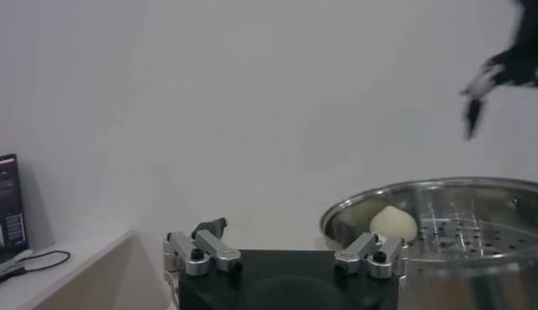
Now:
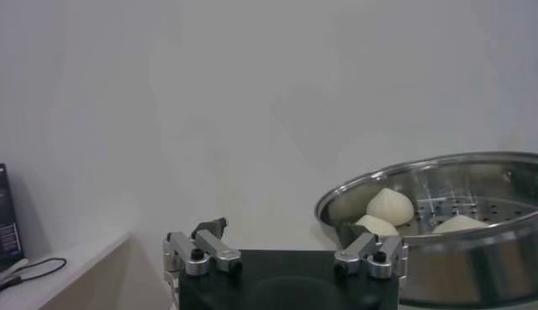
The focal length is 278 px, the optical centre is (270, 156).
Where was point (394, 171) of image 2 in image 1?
[399, 189]
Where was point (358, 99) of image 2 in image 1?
[367, 114]
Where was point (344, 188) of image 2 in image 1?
[349, 202]
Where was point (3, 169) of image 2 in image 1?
[14, 159]
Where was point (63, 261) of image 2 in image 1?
[67, 254]
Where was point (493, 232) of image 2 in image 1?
[497, 263]
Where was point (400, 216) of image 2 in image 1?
[403, 234]
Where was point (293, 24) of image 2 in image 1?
[308, 36]
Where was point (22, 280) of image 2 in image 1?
[26, 270]
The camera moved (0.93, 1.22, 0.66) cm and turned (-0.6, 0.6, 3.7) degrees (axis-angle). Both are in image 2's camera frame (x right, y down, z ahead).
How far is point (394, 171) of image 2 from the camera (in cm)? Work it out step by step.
In image 1: (399, 189)
Lens distortion: small
With the camera's turn undone = (399, 189) rotated by (0.6, -0.6, -3.7) degrees = (397, 178)
Shift in y = 178 - 171 = 7 px, too small to triangulate
Depth ≈ 49.5 cm
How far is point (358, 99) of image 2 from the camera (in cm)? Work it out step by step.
In image 1: (367, 114)
Lens distortion: small
With the camera's turn undone = (367, 114) rotated by (0.6, -0.6, -3.7) degrees = (361, 105)
Shift in y = 105 - 99 = 6 px, too small to triangulate
Depth ≈ 64.6 cm
